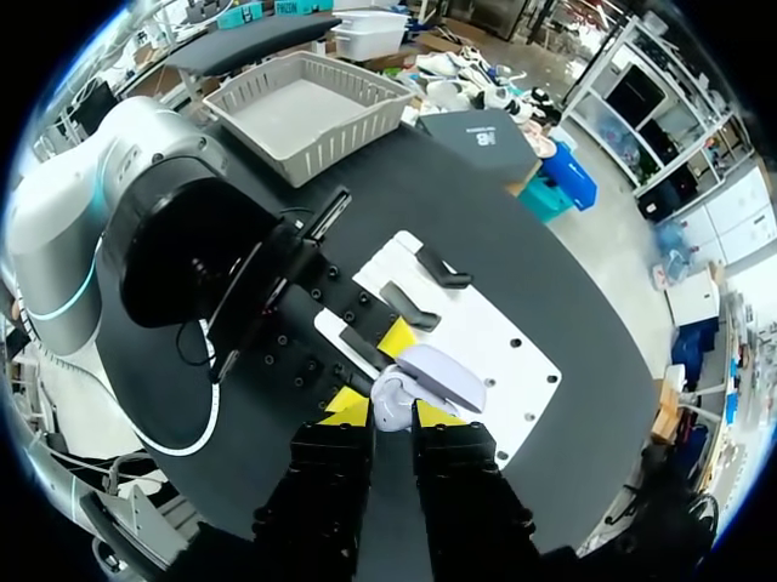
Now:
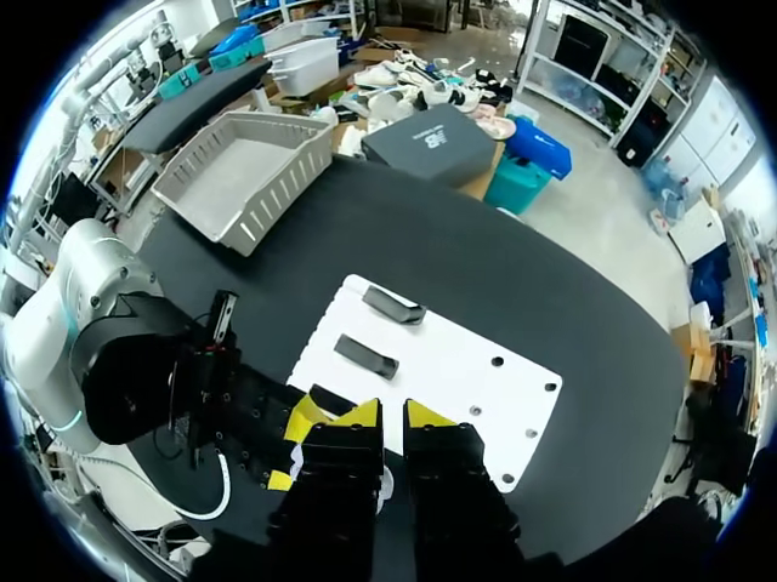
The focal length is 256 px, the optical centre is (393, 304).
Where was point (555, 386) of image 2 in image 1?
[556, 379]
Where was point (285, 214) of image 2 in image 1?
[345, 159]
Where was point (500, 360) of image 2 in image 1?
[518, 342]
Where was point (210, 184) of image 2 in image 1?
[265, 113]
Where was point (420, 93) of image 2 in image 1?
[481, 93]
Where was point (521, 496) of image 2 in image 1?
[508, 477]
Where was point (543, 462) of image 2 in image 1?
[532, 448]
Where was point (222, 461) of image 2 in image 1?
[216, 392]
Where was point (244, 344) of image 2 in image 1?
hidden
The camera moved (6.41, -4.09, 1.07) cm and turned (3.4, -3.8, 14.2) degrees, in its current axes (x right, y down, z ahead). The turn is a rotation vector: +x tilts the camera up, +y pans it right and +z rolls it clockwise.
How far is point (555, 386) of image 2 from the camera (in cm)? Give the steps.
Same point in image 1: (556, 379)
Lens distortion: too large to triangulate
Depth ≈ 25.1 cm
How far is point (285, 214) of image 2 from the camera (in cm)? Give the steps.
Same point in image 1: (345, 159)
Lens distortion: too large to triangulate
Depth ≈ 34.8 cm
